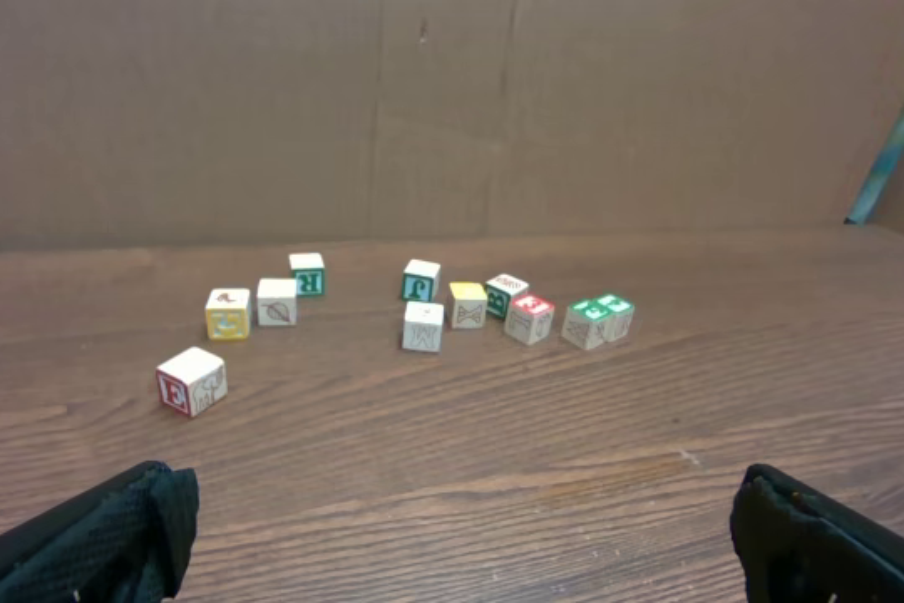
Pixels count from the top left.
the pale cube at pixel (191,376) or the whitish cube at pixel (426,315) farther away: the whitish cube
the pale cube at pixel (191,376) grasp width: 4.5 cm
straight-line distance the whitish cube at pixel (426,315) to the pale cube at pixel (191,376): 17.7 cm
